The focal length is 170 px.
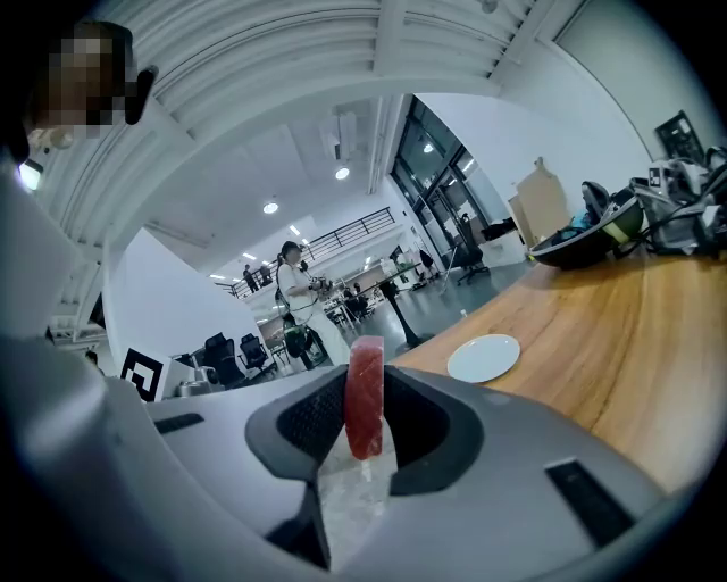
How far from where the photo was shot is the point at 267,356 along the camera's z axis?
12.630 feet

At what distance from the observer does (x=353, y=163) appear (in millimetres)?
5176

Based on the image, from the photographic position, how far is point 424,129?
3.385m

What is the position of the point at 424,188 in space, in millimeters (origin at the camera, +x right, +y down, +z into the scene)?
(1748, -3059, 4803)

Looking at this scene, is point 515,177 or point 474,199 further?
point 474,199

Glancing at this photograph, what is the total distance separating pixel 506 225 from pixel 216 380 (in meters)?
5.240

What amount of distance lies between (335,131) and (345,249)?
12.353 ft

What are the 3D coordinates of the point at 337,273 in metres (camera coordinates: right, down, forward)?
(-1.085, -0.484, 6.193)

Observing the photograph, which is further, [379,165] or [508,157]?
[379,165]

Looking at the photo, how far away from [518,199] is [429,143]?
2788 millimetres

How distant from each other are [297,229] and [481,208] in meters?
5.987

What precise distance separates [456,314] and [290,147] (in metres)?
5.361

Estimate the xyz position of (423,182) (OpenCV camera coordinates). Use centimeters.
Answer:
(169.3, -319.8, 470.3)

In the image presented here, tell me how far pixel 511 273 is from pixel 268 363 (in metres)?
5.458

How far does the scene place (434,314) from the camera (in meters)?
2.437

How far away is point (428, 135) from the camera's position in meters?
3.393

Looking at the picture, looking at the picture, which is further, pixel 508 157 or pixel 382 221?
pixel 382 221

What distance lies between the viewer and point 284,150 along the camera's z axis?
360.9cm

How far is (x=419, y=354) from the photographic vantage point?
500mm

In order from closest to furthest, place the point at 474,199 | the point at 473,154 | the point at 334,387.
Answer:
the point at 334,387
the point at 473,154
the point at 474,199

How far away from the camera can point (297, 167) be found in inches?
170.19

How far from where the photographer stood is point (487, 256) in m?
3.046

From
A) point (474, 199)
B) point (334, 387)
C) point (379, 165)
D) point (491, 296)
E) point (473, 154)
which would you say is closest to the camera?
point (334, 387)
